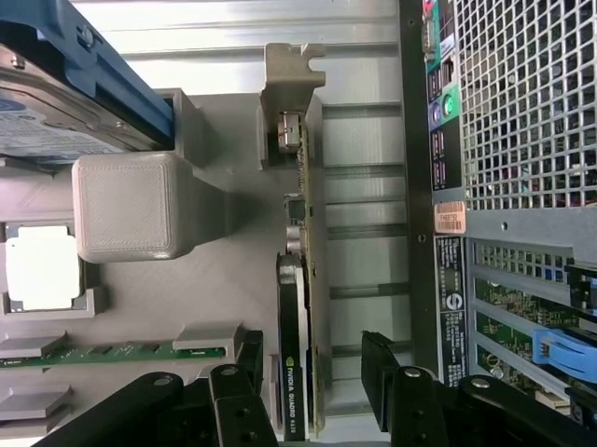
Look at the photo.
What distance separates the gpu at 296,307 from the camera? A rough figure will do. 16 cm.
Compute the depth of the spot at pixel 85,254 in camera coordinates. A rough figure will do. 9 cm.
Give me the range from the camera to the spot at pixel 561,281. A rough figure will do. 13 cm.
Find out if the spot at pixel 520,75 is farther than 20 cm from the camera No.
